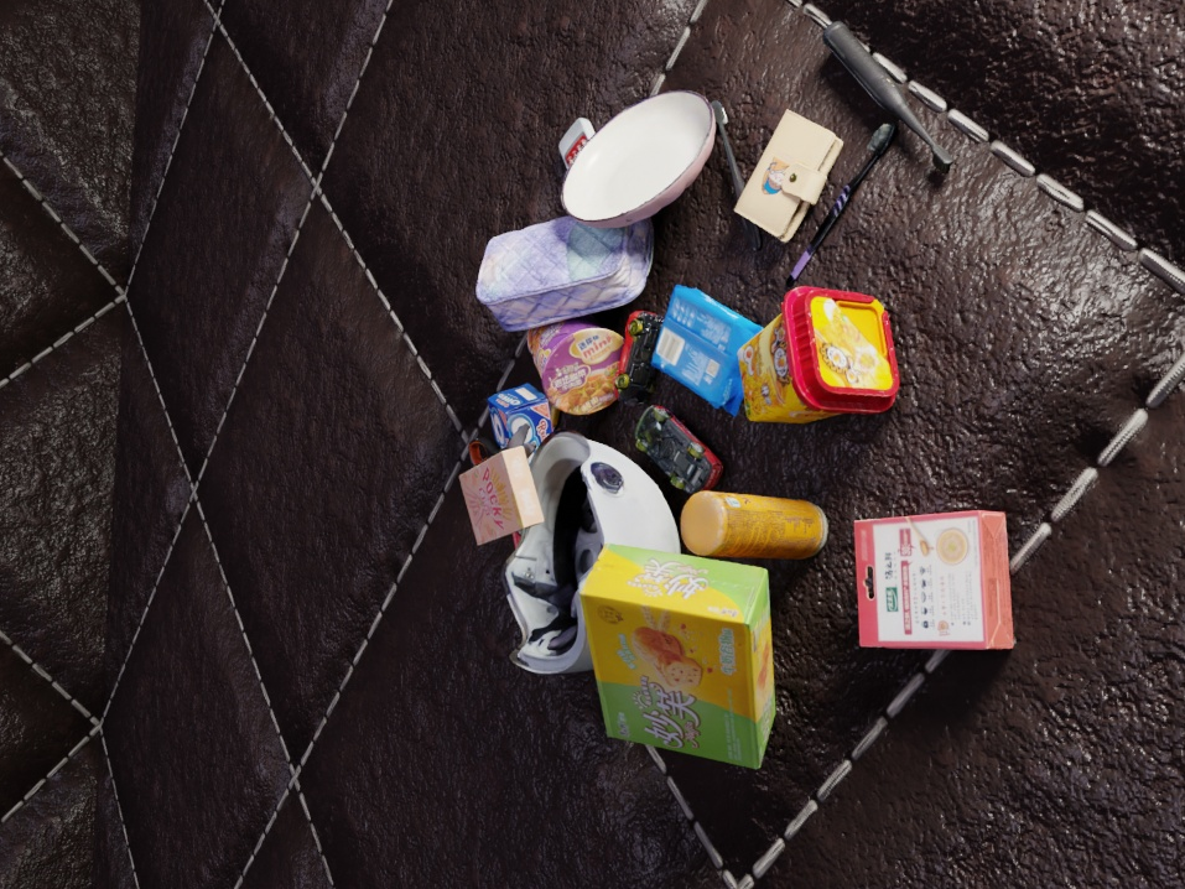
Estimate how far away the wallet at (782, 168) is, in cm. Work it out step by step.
Endpoints: (818, 124), (760, 229)
True span ≈ 12.1 cm
Span in the image = sqrt((818 - 760)^2 + (229 - 124)^2) = 120 px
Focal length ≈ 1140 px
Distance from the camera = focal length * true span / span in the image = 1140 * 12.1 / 120 = 115.0 cm
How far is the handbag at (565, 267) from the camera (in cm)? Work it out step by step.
Endpoints: (475, 290), (653, 246)
True span ≈ 20.8 cm
Span in the image = sqrt((653 - 475)^2 + (290 - 246)^2) = 183 px
Distance from the camera = focal length * true span / span in the image = 1140 * 20.8 / 183 = 129.6 cm
